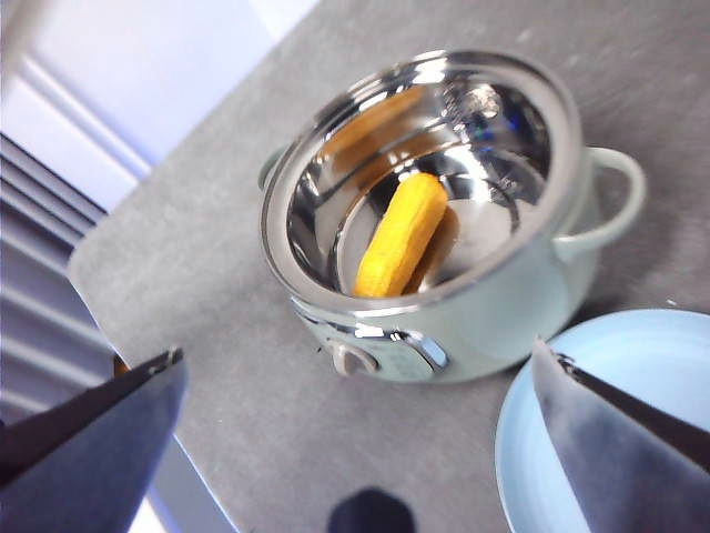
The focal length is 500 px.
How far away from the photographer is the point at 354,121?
16.39 inches

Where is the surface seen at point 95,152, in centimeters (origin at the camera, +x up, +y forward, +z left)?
(27.6, 123.4, 65.7)

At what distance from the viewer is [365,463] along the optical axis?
393 millimetres

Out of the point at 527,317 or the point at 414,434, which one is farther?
the point at 414,434

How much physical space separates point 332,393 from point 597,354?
216 millimetres

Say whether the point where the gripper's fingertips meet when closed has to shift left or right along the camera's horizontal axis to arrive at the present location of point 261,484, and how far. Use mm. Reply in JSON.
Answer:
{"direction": "left", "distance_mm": 86}

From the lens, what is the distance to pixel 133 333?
59.5 centimetres

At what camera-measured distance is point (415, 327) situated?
304 mm

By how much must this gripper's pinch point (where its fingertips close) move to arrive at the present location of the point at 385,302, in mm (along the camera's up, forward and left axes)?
(3, 168, -13)

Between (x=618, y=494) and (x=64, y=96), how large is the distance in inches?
52.39

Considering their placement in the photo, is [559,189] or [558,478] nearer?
[559,189]

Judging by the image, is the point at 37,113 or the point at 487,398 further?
the point at 37,113

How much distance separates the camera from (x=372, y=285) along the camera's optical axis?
0.379m

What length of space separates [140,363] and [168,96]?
35.02 inches

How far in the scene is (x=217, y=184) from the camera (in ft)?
2.238

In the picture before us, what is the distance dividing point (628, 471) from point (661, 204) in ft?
1.212

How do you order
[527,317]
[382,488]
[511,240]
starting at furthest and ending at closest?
[382,488]
[527,317]
[511,240]

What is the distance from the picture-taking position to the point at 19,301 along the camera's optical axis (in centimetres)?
134.2

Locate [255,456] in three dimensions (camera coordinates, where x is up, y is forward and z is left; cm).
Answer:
(-16.8, 43.9, 9.5)

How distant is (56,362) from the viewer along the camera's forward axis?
1.485 m

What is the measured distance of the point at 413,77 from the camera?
39.3 centimetres

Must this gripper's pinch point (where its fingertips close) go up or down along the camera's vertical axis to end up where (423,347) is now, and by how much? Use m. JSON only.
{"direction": "down", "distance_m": 0.026}

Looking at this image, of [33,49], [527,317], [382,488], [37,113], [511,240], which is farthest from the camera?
[37,113]

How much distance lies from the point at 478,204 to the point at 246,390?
27.8 cm

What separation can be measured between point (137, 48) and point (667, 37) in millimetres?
1077

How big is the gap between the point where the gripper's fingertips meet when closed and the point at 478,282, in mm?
165

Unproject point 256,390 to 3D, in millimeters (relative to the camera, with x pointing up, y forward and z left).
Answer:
(-119, 476, 102)
